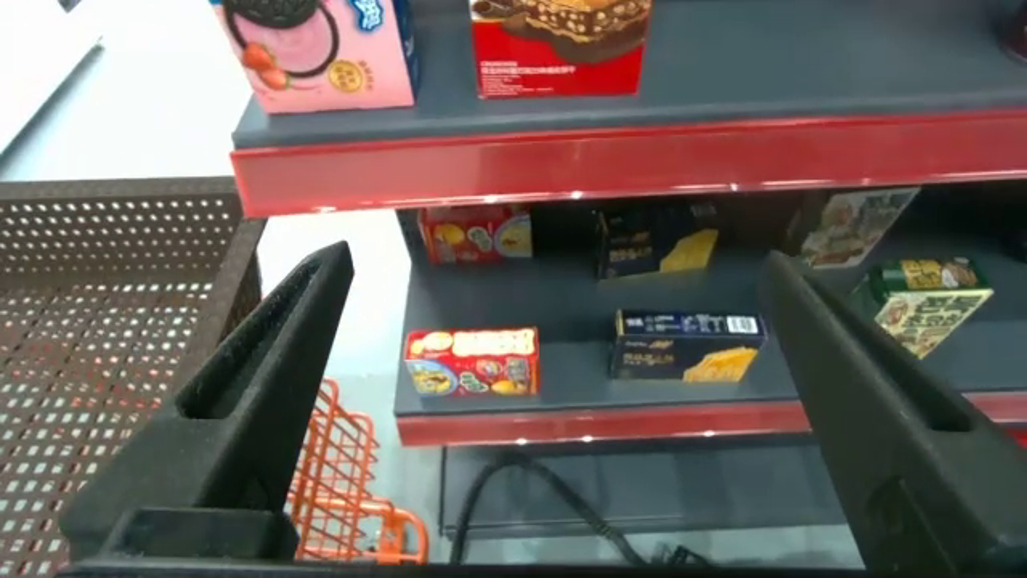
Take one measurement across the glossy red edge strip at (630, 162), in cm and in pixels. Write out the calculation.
Physical size ≈ 3.9 cm
Edge pixels: (628, 128), (632, 194)
Apparent size = √((632 - 628)² + (194 - 128)²) = 66 px
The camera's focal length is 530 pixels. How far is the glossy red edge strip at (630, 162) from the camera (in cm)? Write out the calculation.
Distance = focal length · physical size / apparent size = 530 · 3.9 / 66 = 31.3 cm
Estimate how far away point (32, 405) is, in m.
0.37
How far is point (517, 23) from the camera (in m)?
0.28
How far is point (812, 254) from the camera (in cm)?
71.6
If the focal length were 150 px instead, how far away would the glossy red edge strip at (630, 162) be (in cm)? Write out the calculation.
Distance = focal length · physical size / apparent size = 150 · 3.9 / 66 = 8.9 cm
